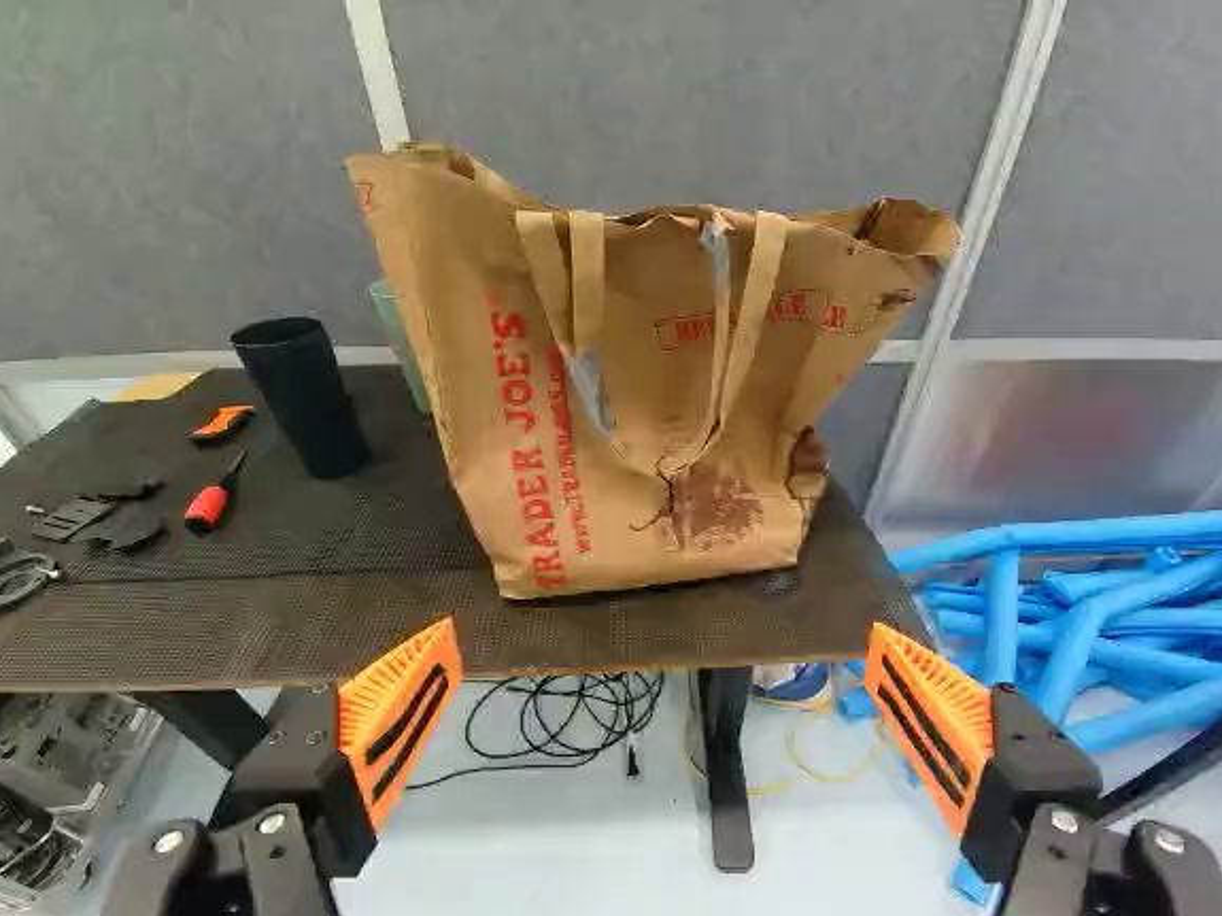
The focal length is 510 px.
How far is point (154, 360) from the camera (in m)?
0.869
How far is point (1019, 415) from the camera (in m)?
0.999
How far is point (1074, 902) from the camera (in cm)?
8.9
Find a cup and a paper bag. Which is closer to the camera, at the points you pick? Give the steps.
Cup: pixel (300, 402), depth ≈ 54.4 cm
Paper bag: pixel (621, 423), depth ≈ 40.3 cm
Comparison: 40.3 < 54.4
Answer: paper bag
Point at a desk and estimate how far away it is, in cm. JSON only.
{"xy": [243, 587], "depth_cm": 47.4}
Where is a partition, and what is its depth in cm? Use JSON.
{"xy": [687, 86], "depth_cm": 65.7}
